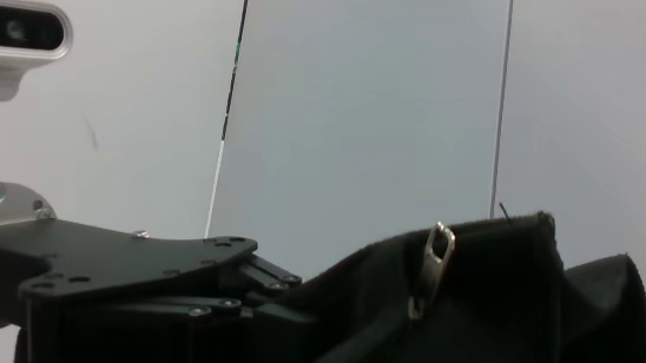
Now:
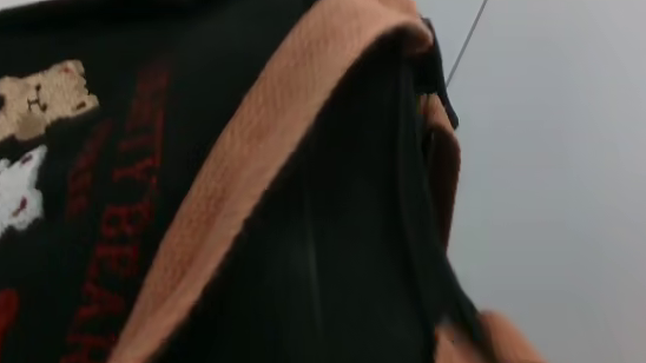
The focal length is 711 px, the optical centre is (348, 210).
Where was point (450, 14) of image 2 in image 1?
[463, 167]
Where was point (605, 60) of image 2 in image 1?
[638, 168]
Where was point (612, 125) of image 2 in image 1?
out of view
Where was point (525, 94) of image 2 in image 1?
[568, 226]
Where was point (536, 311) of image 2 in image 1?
out of view
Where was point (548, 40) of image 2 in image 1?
[571, 165]
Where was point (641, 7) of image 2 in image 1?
out of view
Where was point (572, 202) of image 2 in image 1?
out of view
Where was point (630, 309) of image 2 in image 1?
out of view
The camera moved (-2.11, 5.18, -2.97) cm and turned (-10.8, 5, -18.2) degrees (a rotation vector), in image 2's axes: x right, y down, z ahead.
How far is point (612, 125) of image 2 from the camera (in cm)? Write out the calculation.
Same point in image 1: out of view, so can't triangulate
Depth: about 58.1 cm
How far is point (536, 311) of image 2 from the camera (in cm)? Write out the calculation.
Same point in image 1: out of view, so can't triangulate
Depth: about 56.5 cm
